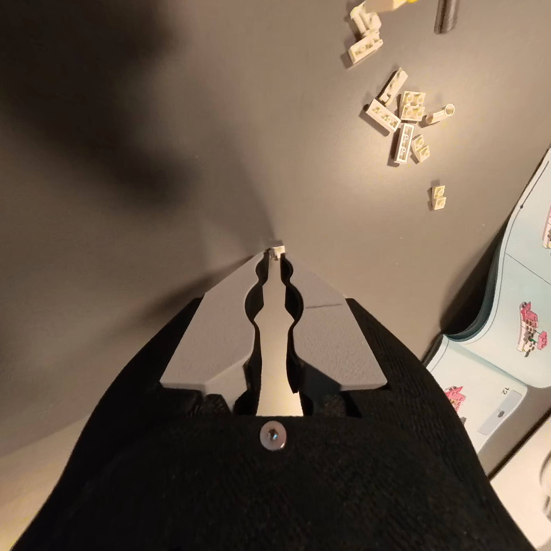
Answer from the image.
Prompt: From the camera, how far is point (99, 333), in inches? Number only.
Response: 5.9

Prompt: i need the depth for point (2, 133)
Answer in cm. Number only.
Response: 12.2

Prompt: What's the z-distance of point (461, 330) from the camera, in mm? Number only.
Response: 208

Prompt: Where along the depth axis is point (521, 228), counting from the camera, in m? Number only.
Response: 0.195

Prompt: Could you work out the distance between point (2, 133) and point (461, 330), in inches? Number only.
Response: 13.7

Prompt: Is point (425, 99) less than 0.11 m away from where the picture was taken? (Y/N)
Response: N

